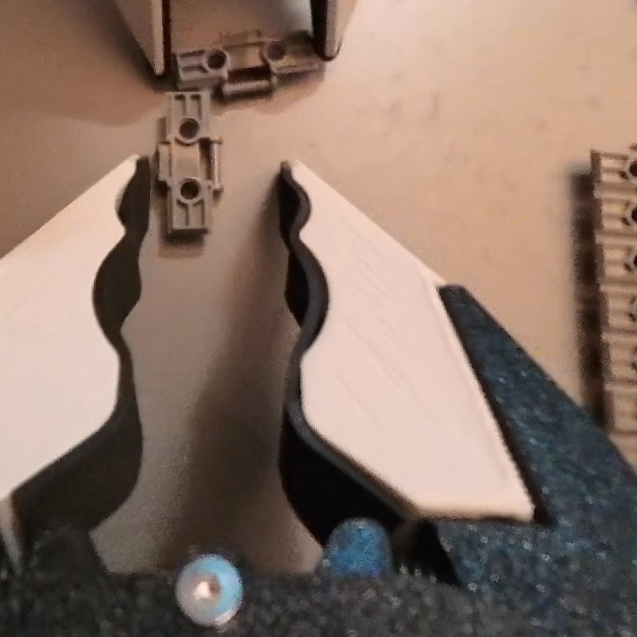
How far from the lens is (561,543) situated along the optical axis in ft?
0.228

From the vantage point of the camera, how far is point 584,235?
16.8cm

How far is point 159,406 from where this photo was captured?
146 mm

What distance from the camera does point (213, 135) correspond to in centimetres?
14.6

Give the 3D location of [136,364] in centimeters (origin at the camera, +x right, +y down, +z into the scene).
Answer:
(-4.7, 1.1, 14.5)

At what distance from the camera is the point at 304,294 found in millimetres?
113

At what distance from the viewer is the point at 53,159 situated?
14.1 cm

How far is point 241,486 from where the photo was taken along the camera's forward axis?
15.0 cm

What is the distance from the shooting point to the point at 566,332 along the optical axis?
0.545 ft

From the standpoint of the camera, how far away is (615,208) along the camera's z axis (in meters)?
0.162

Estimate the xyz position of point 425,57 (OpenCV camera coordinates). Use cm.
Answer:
(3.0, -7.4, 16.1)
